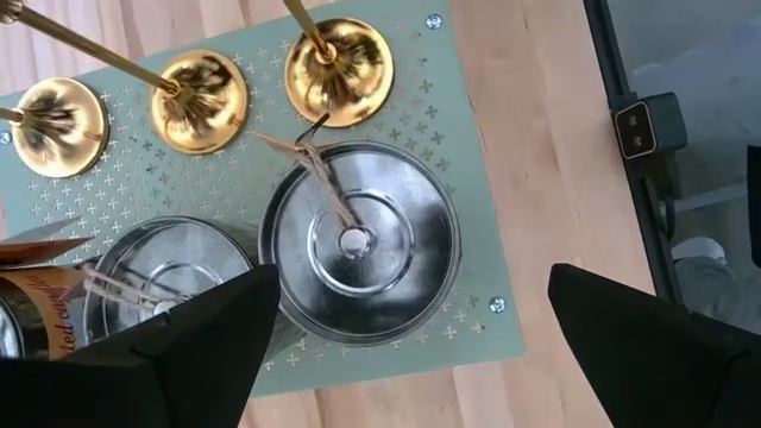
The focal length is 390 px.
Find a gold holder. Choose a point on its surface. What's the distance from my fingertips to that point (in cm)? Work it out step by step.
Where the fingertips would meet: at (419, 284), depth: about 11.0 cm
Gold holder: at (339, 63), depth: about 22.7 cm
Ahead = object depth - fingertip depth = 22.7 - 11.0 = 11.7 cm
Right of the fingertips: about -3.6 cm
Down from the fingertips: about -11.0 cm
Straight-line distance = sqrt(ahead^2 + right^2 + down^2) = sqrt(11.7^2 + (-3.6)^2 + (-11.0)^2) = 16.5 cm
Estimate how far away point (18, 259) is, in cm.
18.6
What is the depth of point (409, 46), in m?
0.23
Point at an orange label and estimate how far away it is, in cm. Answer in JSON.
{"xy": [45, 283], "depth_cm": 18.2}
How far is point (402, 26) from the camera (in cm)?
23.1
